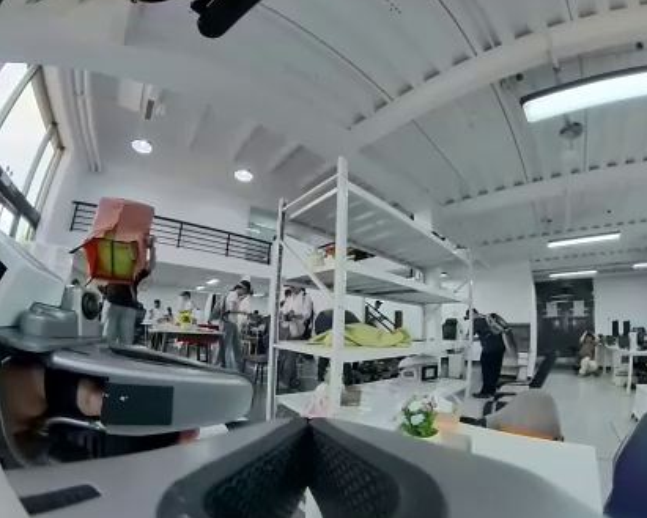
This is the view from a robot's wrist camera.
Question: What's the camera depth reading for pixel [329, 400] (meters)?
Answer: 0.93

Question: If you measured straight from pixel [460, 142] to pixel [329, 400] with a ruler, what would you get (meters)?
Answer: 2.49

Question: How far from the camera would you say pixel [460, 142] is (meters)?
Answer: 2.11

Question: Estimate the distance from the camera to pixel [488, 394]. [meters]
Answer: 2.94

Question: Please estimate how far pixel [406, 147] lies from pixel [424, 131]. [meters]
Answer: 0.26

Question: How far is it from pixel [509, 173] over to pixel [488, 394] (meters)?
Answer: 3.14

Question: Let me know the depth of pixel [392, 342]. [meters]
Answer: 1.35

